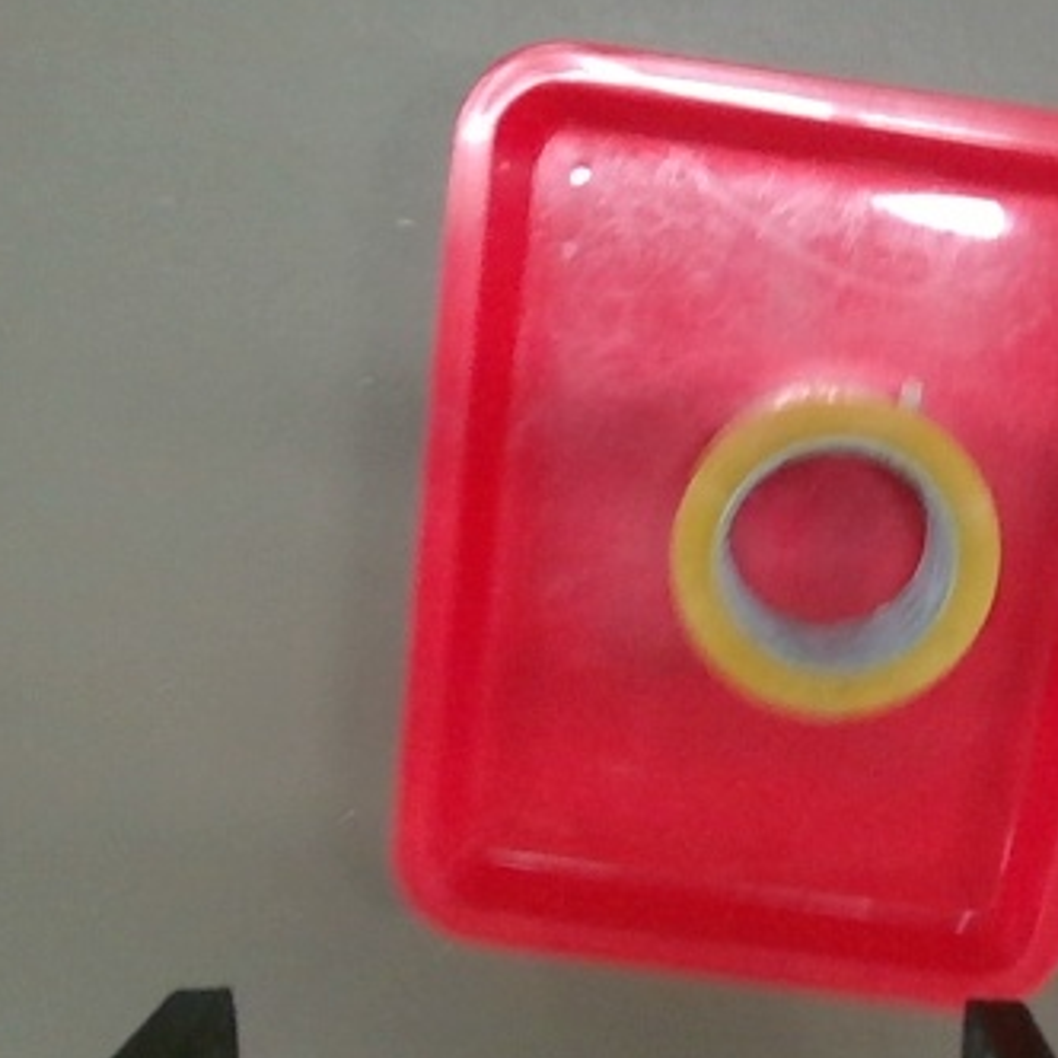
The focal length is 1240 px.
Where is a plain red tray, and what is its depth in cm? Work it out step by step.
Position in the image: (680, 237)
Edges: (737, 974), (861, 87)
Size in the image = sqrt((861 - 737)^2 + (974 - 87)^2) = 896 px
Physical size: about 32.7 cm
Depth = focal length * physical size / size in the image = 1240 * 32.7 / 896 = 45.3 cm
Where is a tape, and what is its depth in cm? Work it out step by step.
Position in the image: (858, 667)
Edges: (678, 516), (993, 595)
Size in the image = sqrt((993 - 678)^2 + (595 - 516)^2) = 325 px
Physical size: about 11.0 cm
Depth = focal length * physical size / size in the image = 1240 * 11.0 / 325 = 42.0 cm
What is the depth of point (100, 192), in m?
0.446
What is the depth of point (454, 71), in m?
0.431
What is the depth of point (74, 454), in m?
0.471
